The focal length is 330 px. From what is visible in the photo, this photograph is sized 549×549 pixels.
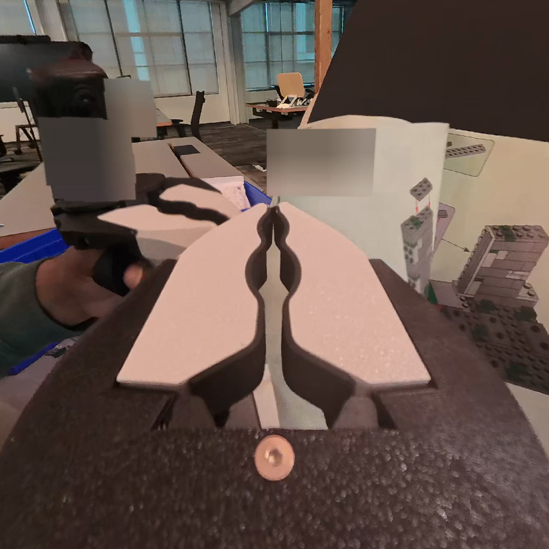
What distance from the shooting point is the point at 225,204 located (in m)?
0.196

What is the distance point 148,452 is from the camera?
5.4 centimetres

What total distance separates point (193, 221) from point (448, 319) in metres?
0.165

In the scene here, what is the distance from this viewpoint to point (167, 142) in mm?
1758

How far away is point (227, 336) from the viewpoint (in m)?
0.076

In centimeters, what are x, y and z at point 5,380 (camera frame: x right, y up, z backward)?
(-37.9, -14.3, -48.7)

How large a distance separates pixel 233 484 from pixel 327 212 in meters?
0.124

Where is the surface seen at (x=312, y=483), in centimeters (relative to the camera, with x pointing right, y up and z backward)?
(0.5, -2.9, -5.2)

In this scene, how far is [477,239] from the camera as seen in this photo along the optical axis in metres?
0.196

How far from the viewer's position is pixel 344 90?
310mm

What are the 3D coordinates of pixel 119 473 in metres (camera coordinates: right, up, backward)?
(-0.023, -0.028, -0.052)

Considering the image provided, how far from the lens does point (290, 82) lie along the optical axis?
10.174ft

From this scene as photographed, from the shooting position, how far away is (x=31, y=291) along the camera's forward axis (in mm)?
263

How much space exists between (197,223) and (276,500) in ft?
0.470

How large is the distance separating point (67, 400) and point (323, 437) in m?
0.047

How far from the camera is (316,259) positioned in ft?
0.316
